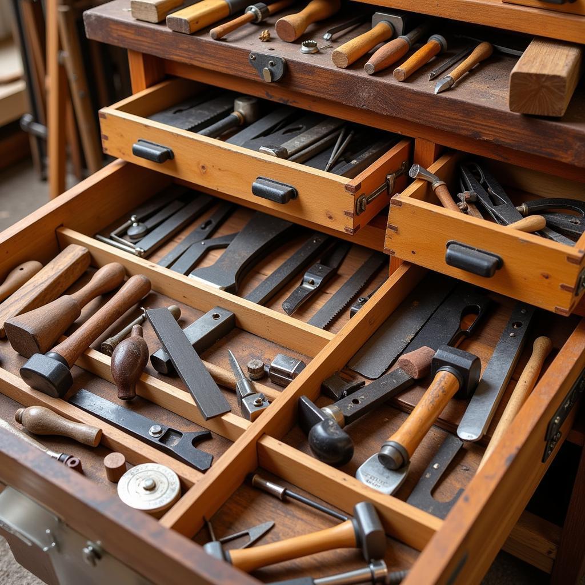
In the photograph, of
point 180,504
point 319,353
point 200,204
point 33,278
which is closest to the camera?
point 180,504

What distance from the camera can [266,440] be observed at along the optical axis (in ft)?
4.15

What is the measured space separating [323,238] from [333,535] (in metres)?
0.92

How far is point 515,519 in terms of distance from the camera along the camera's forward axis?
1.39 m

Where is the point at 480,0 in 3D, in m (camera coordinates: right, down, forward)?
(0.38, -0.58, 1.43)

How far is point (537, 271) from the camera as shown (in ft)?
4.31

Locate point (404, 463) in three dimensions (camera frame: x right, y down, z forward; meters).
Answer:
(0.20, 0.30, 1.26)

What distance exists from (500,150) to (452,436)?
59cm

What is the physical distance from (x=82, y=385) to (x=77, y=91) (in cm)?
190

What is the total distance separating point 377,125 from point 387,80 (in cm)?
13

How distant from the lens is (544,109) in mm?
1326

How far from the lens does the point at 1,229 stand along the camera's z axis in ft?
11.0

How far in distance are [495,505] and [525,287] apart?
0.42 meters

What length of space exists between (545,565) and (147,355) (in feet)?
4.01

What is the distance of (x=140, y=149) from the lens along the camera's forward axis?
178cm

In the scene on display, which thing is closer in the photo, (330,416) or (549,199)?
(330,416)

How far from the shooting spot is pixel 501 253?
52.7 inches

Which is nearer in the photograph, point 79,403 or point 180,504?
point 180,504

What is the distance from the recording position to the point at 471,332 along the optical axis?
1.57m

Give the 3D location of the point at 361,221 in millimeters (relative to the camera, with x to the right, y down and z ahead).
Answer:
(151, -156, 1566)

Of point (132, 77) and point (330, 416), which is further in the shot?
point (132, 77)

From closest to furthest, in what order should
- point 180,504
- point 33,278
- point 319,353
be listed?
point 180,504
point 319,353
point 33,278

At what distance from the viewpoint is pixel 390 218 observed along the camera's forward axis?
1446 millimetres
